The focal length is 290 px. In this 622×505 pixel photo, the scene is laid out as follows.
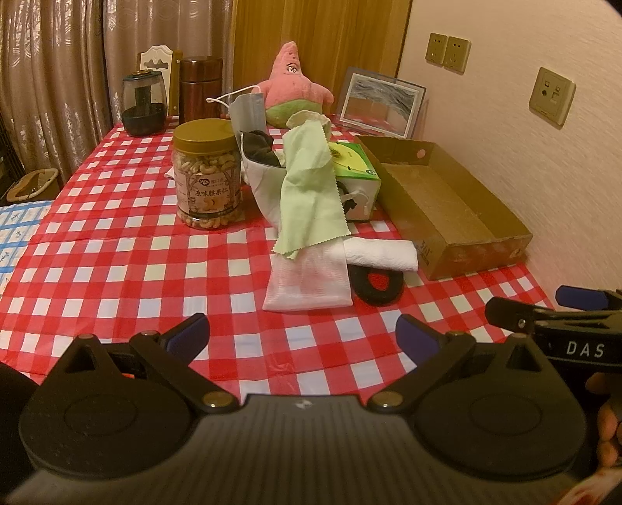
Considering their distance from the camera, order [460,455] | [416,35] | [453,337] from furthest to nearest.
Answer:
1. [416,35]
2. [453,337]
3. [460,455]

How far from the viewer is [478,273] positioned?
393 millimetres

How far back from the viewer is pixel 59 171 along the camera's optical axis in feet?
4.693

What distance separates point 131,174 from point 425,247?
0.550 m

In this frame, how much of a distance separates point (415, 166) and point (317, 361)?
0.533 meters

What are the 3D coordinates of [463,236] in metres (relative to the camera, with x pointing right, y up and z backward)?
(0.281, 0.017, -0.457)

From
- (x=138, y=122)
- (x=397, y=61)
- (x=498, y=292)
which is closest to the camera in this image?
(x=498, y=292)

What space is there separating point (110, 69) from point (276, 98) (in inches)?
52.97

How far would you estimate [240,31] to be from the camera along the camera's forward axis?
62.6 centimetres

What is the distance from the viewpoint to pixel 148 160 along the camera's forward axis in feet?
1.789

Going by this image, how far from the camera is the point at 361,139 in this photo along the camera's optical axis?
0.570 meters

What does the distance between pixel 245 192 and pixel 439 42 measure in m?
0.637

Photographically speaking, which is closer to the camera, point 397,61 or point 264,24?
point 264,24

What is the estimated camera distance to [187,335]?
0.108 meters

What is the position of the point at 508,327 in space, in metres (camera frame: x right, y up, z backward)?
(0.128, -0.051, -0.143)

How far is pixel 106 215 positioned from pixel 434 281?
0.521 metres

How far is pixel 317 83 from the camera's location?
30.71 inches

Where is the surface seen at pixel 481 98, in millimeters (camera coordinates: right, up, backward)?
(387, 323, -484)

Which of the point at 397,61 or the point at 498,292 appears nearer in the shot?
the point at 498,292

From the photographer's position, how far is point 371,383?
10.23 inches

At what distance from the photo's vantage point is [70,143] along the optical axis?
1378mm

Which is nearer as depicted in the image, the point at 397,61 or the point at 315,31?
the point at 315,31

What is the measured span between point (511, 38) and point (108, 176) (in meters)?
0.867
